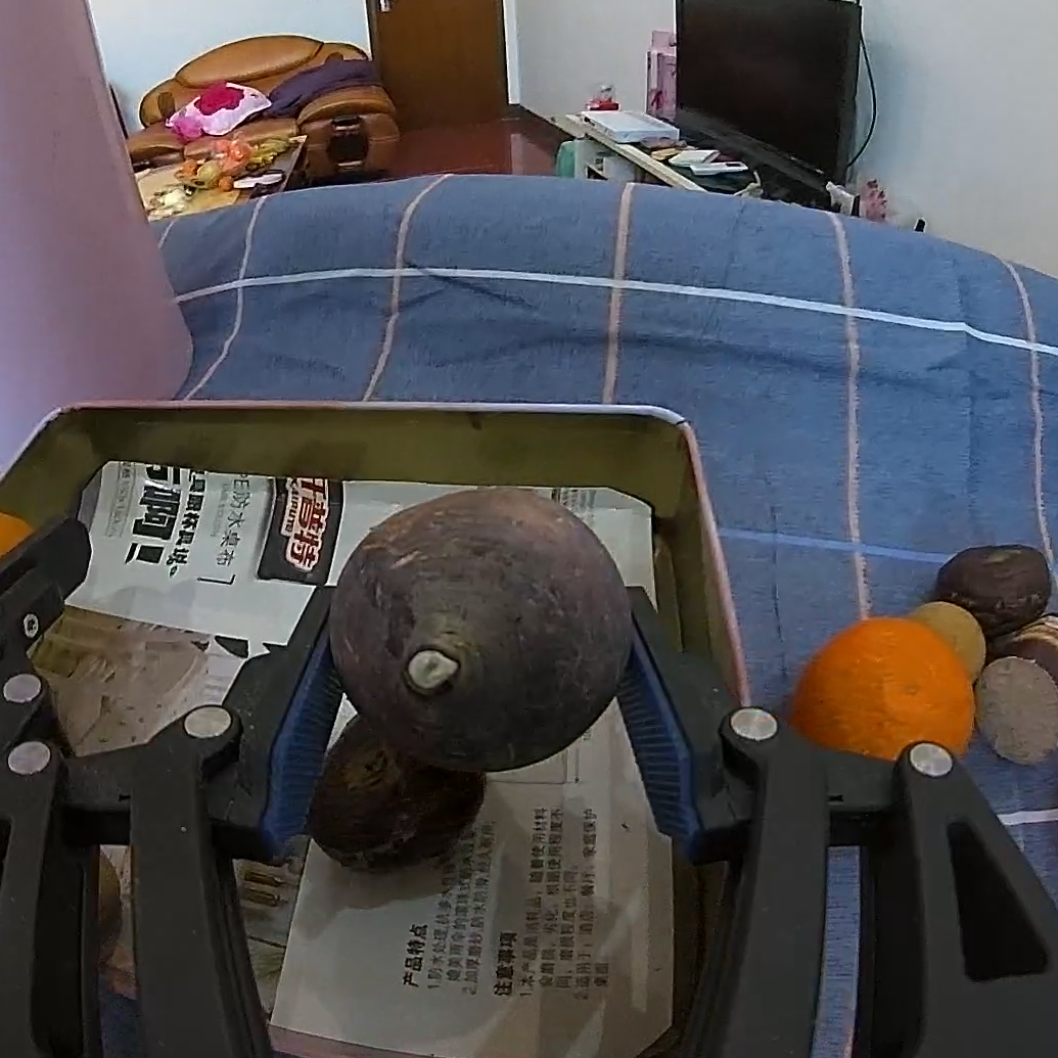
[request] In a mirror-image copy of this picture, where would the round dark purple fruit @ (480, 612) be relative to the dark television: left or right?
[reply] Right
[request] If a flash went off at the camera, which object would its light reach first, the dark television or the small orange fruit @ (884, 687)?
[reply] The small orange fruit
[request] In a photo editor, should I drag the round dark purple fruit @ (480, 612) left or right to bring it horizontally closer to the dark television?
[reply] Right
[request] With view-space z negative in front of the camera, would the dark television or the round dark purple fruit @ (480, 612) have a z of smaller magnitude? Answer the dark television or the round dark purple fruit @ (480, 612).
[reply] The round dark purple fruit
